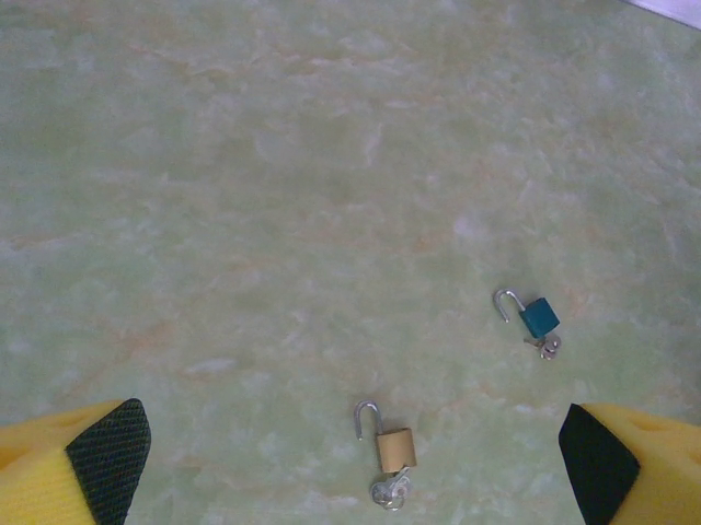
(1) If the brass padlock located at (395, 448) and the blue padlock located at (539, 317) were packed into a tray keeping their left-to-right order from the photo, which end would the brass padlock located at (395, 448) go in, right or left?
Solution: left
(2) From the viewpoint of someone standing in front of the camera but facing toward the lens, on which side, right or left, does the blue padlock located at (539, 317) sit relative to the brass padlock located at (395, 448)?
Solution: left
